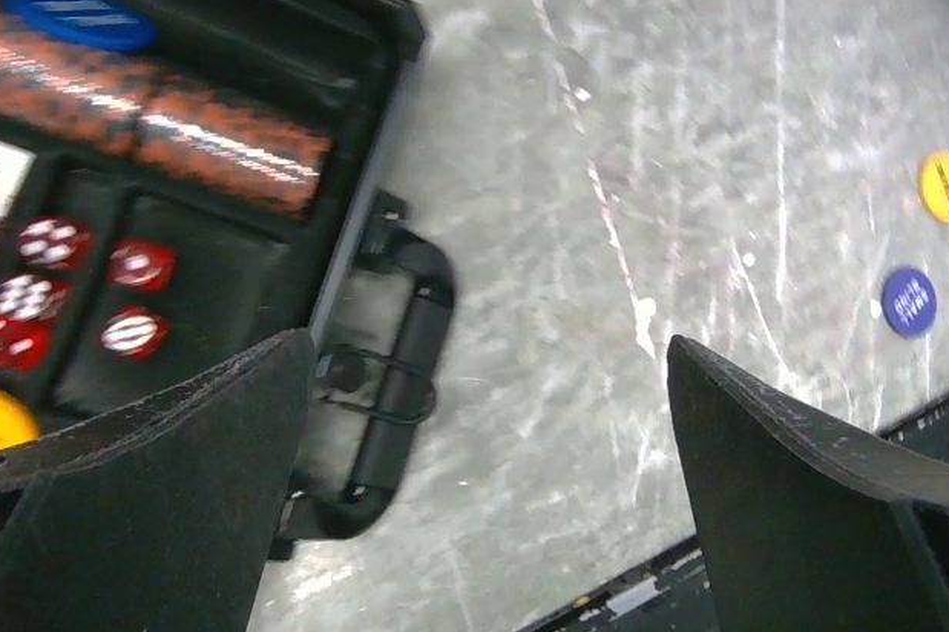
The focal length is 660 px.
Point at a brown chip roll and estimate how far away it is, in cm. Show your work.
Location: (75, 89)
Edge pixels: (21, 121), (50, 38)
Apparent size = sqrt((50 - 21)^2 + (121 - 38)^2) = 88 px
Actual size ≈ 3.3 cm
Distance from the camera = focal length * actual size / apparent size = 660 * 3.3 / 88 = 24.8 cm
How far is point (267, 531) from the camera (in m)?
0.123
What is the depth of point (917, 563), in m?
0.057
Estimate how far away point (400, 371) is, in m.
0.301
